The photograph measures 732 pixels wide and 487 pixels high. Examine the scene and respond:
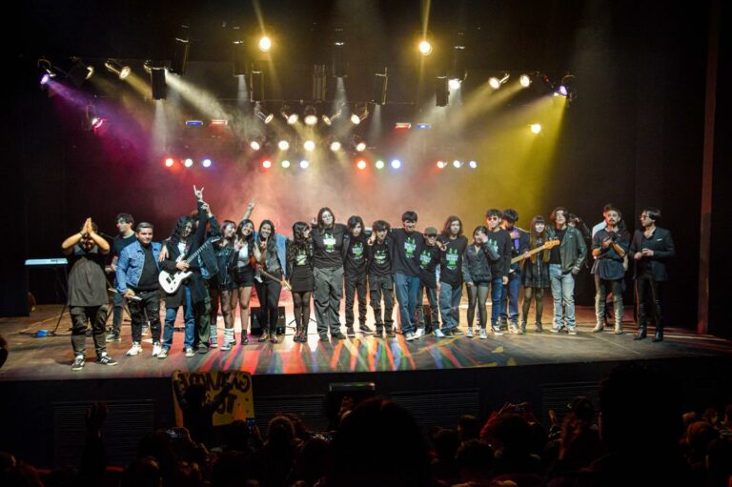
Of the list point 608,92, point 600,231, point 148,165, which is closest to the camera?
point 600,231

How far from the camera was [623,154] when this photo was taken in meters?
14.1

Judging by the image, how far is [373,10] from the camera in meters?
10.7

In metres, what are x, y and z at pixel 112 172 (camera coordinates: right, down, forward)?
(-7.02, -1.96, 16.72)

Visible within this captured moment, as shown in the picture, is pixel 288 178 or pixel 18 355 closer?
pixel 18 355

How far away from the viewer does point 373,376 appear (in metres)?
8.09

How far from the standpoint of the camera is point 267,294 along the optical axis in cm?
1020

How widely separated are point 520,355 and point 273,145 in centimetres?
1102

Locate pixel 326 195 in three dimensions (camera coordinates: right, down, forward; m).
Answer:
(-1.26, -1.52, 19.17)

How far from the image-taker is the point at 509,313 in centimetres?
1108

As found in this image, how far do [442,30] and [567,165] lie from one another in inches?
249

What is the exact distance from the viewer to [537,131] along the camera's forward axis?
693 inches

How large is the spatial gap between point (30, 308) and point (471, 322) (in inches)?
407

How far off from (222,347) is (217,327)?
2.49 m

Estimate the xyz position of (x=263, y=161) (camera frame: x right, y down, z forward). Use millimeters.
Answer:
(-3054, -2443, 17969)

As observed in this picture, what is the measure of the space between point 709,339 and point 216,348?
8486 mm

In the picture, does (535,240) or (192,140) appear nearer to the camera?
(535,240)

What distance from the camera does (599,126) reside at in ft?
46.3

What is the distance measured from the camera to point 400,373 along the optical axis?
8.16 meters

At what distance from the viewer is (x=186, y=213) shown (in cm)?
1781

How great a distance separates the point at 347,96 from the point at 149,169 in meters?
6.54

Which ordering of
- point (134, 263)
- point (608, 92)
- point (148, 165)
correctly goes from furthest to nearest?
point (148, 165) → point (608, 92) → point (134, 263)
